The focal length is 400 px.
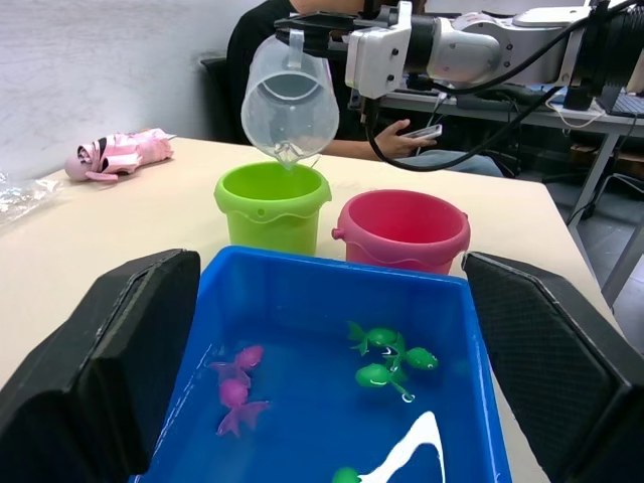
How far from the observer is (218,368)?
278mm

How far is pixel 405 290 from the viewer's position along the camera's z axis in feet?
0.930

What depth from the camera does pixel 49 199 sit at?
0.536m

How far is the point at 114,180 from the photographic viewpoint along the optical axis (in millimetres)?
618

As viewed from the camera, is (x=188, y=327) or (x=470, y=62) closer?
(x=188, y=327)

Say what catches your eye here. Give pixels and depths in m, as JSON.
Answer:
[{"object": "cup", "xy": [290, 100], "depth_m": 0.366}]

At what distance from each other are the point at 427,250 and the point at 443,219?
7.2cm

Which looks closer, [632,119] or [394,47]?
[394,47]

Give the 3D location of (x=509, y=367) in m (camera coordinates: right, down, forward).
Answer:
(0.039, 0.025, 0.079)

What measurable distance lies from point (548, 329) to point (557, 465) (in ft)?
0.075

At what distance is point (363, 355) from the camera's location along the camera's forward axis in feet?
0.969

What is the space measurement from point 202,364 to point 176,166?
0.486 metres

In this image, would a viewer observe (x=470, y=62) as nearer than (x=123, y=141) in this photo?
Yes

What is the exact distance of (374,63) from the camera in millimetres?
278

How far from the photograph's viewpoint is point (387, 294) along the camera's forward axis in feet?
0.945

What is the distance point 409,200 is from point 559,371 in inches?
12.63

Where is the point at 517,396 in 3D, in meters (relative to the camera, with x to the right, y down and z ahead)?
(0.039, 0.031, 0.077)

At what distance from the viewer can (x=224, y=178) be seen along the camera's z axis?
38.4 cm
